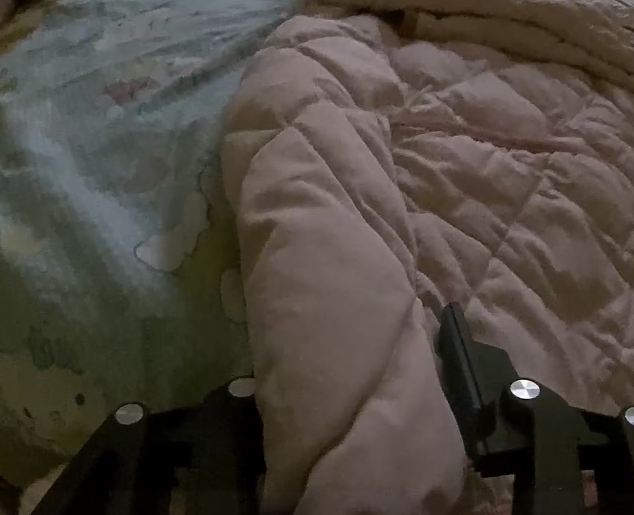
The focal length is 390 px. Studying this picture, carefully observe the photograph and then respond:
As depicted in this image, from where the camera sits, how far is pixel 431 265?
136mm

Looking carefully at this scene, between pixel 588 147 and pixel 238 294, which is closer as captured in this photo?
pixel 238 294

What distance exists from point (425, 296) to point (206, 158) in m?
0.147

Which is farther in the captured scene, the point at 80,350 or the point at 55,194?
the point at 55,194

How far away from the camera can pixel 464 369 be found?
3.17 inches

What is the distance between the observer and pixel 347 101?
0.592 feet

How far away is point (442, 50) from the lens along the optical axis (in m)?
0.247

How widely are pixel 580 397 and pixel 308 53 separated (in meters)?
0.224

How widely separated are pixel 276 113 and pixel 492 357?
130 mm

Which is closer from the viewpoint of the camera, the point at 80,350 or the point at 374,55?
the point at 80,350

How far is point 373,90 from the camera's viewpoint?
0.193 m

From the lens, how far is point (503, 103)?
20.5cm

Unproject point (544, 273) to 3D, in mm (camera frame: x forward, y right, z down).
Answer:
(137, 91, 8)

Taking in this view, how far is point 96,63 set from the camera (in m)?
0.286

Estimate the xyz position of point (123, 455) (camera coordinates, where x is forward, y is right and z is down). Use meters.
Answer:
(0.058, -0.037, 0.036)

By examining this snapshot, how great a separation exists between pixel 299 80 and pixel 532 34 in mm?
239

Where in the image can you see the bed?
[38, 174]

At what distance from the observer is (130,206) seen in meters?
0.192
